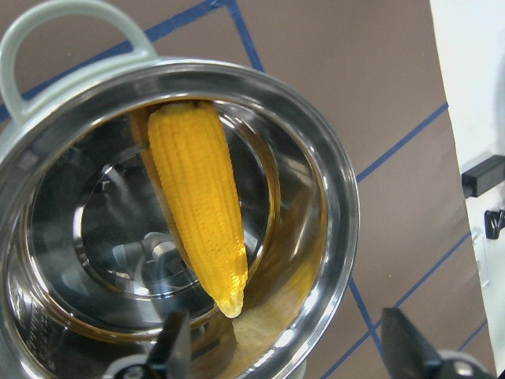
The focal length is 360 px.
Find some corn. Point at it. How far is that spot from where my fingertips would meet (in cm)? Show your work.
Where the fingertips would meet: at (282, 321), depth ≈ 16.0 cm
Corn: at (190, 153), depth ≈ 23.0 cm
Ahead = object depth - fingertip depth = 23.0 - 16.0 = 7.0 cm
Right of the fingertips ≈ -5.3 cm
Down from the fingertips ≈ -8.1 cm
Total distance = √(ahead² + right² + down²) = √(7.0² + (-5.3)² + (-8.1)²) = 11.9 cm
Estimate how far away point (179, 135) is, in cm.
22.7
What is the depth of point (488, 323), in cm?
71.8
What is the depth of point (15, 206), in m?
0.171
